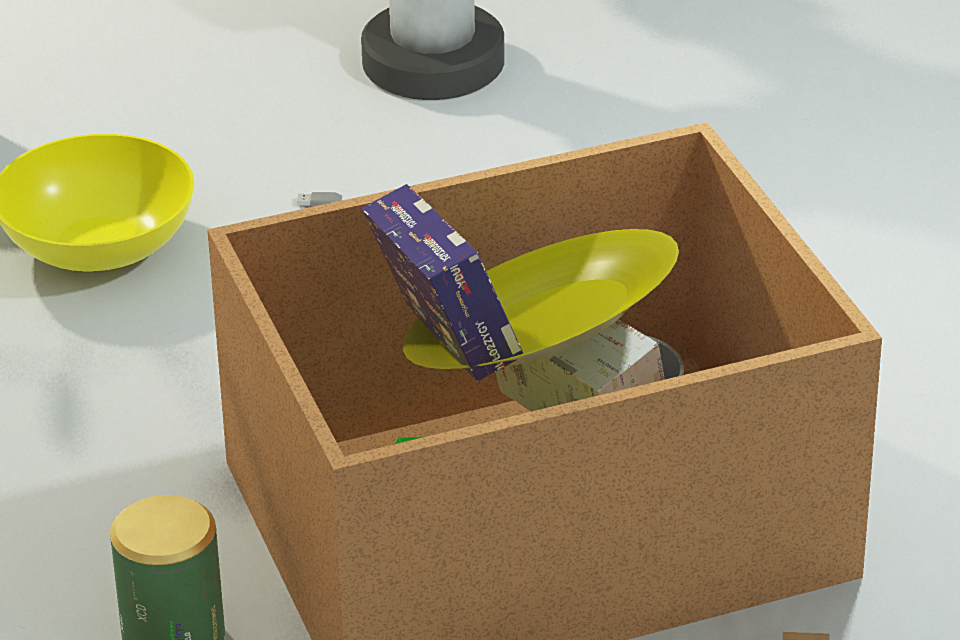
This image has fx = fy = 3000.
Q: distance from camera to the plug located at [318, 198]? Write numbers in words.
A: two hundred sixty-one centimetres
Q: Is the separation between the can located at [167, 570] and the camera under 300 centimetres? True or false?
A: true
Q: Say how far the plug located at [318, 198] is from the can located at [167, 570]. Write numbers in words.
A: sixty-one centimetres
Q: Find the real distance, not the image one, between the bowl located at [95, 200] and the spot at pixel [719, 142]. Write numbers in words.
A: sixty-one centimetres
Q: Depth-wise, which is further back, the bowl located at [95, 200] or the plate located at [564, 293]?
A: the bowl
